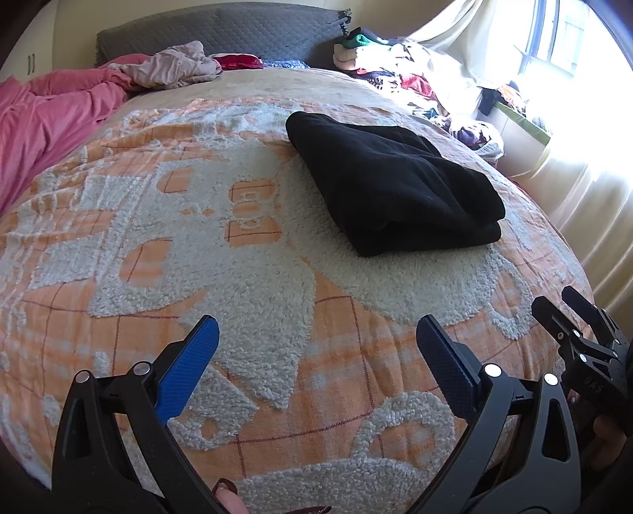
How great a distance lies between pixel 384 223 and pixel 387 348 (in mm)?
83

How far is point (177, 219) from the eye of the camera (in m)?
0.197

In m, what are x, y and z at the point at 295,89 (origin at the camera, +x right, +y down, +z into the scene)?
(-0.073, -0.578, 0.725)

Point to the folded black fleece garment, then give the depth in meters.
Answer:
(392, 182), 0.167 meters

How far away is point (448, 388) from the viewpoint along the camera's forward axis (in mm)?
71

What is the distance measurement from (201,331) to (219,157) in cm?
25.5

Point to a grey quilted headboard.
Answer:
(221, 36)

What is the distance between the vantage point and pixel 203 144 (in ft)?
1.000

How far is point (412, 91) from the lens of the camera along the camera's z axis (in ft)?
4.421

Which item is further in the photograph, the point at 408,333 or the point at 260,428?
the point at 408,333

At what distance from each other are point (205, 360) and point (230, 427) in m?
0.045

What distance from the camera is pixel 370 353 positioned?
13.9 cm

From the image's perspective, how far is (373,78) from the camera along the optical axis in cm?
129.0

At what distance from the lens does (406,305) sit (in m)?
0.165

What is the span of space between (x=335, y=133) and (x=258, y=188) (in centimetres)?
9.8

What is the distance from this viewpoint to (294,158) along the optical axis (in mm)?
298

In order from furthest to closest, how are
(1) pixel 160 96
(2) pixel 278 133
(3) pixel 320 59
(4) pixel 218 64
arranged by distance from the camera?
1. (3) pixel 320 59
2. (4) pixel 218 64
3. (1) pixel 160 96
4. (2) pixel 278 133

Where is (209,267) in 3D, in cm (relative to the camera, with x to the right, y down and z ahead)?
(-7.7, 1.1, 16.5)

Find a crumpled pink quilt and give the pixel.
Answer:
[47, 114]

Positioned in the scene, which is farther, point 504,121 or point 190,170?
point 504,121
